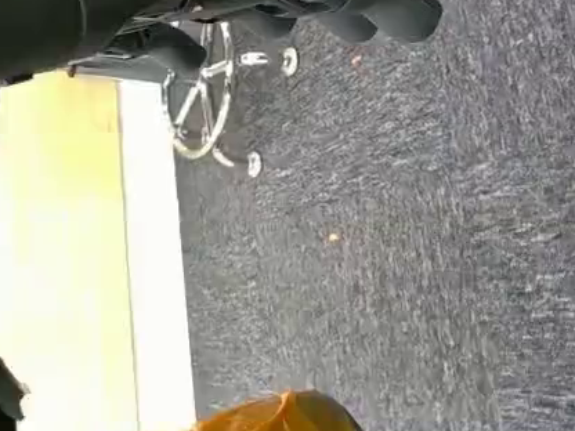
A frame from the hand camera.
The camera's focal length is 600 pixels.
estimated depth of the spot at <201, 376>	0.969 m
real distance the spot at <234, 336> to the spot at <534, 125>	0.539 m
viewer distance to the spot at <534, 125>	0.519 m
